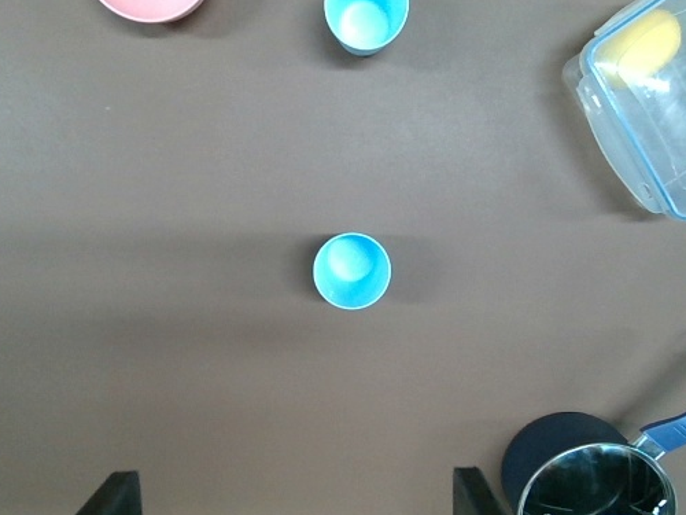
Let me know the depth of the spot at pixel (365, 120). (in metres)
approximately 0.580 metres
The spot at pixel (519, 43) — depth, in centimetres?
approximately 56.4 centimetres
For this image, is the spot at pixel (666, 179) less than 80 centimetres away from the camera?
yep
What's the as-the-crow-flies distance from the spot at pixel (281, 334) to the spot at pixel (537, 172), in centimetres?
approximately 33.9 centimetres
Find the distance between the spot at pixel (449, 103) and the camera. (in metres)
approximately 0.575 metres
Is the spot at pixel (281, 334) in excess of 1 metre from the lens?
nope
